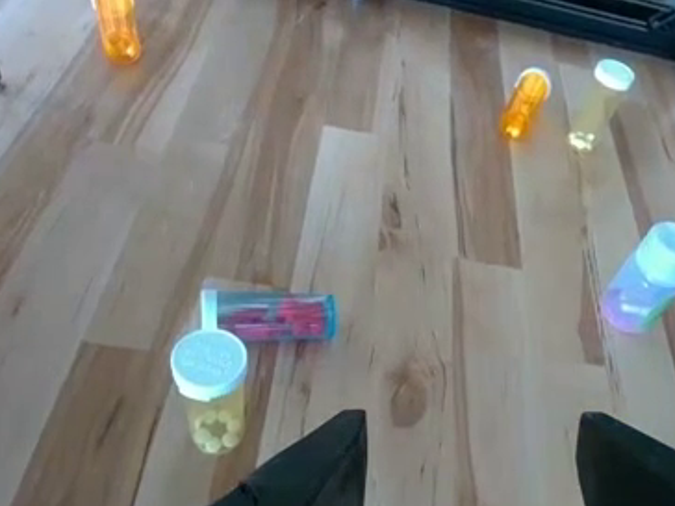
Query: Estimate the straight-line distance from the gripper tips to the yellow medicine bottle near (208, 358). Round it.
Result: 14 cm
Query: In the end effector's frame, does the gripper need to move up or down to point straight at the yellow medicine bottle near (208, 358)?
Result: down
